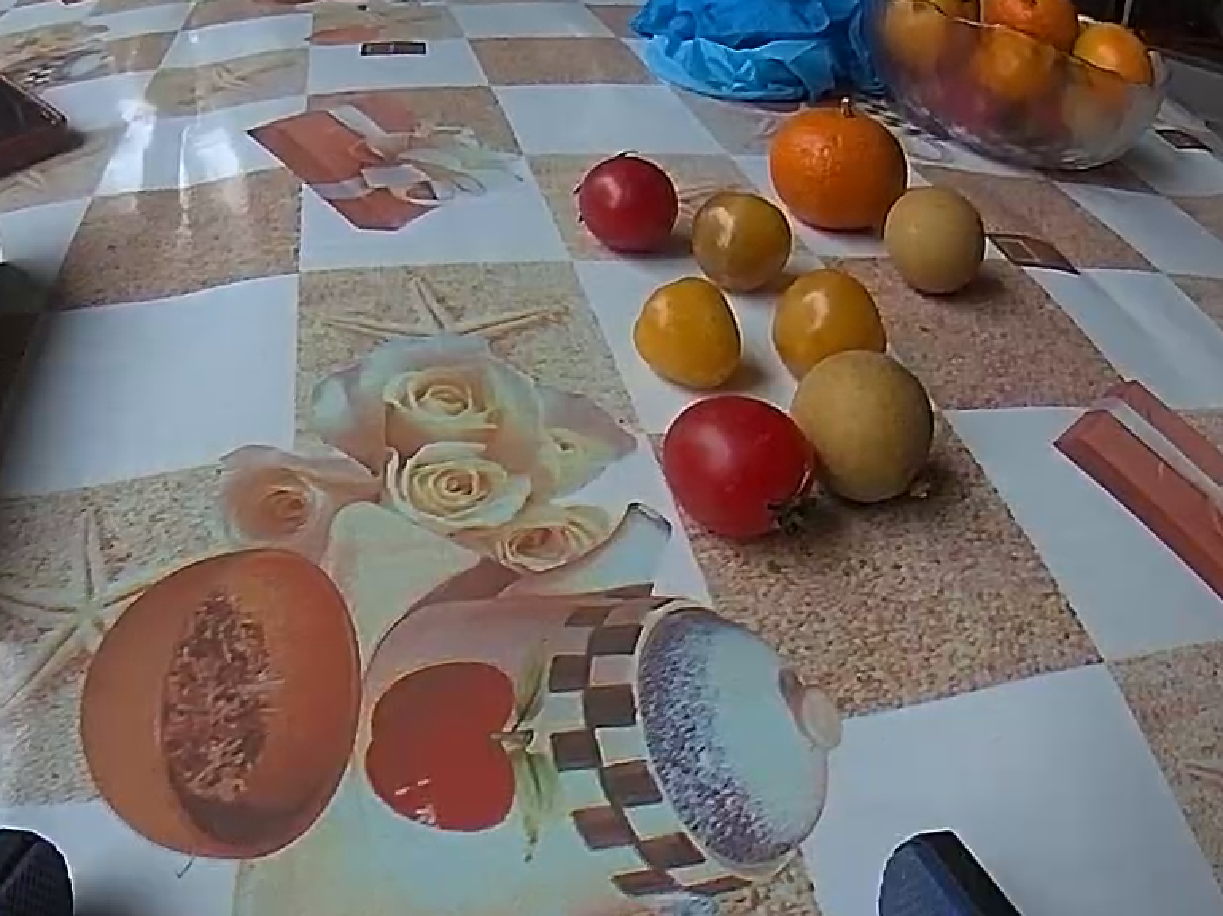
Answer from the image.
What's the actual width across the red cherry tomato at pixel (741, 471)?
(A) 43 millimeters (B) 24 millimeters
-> (B) 24 millimeters
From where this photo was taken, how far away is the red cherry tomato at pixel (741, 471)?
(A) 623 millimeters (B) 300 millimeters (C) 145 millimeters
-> (C) 145 millimeters
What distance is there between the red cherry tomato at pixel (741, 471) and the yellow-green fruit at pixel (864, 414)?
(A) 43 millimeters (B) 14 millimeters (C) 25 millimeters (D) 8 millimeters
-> (C) 25 millimeters
